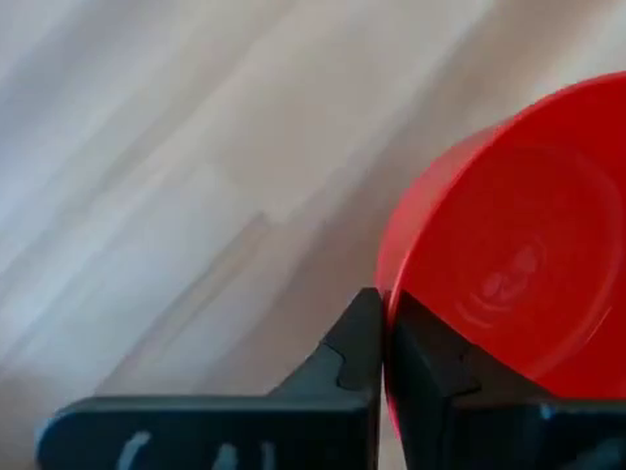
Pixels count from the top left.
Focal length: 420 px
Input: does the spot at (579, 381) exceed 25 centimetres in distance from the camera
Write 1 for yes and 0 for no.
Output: 0
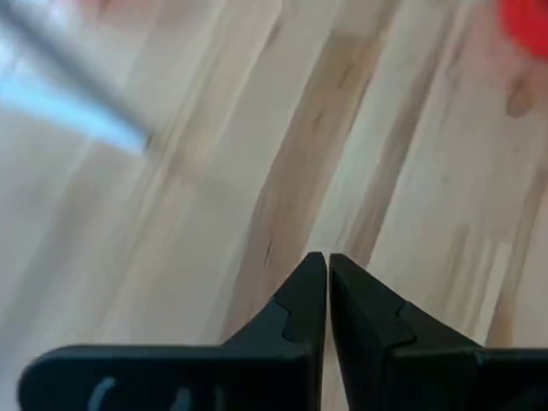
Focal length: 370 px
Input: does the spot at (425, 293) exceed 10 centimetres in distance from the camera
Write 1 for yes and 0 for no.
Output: 1
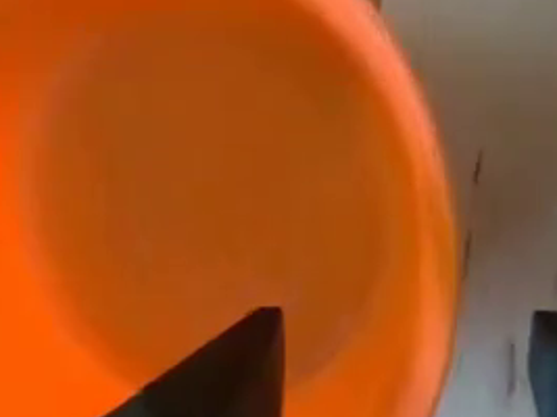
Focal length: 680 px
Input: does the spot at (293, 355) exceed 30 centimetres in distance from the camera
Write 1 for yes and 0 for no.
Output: 0
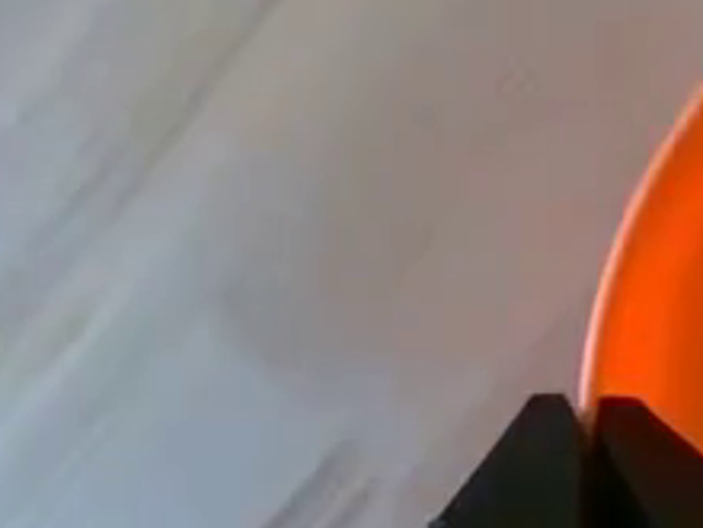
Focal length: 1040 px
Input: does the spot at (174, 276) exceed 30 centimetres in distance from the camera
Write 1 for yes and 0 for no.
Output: 0
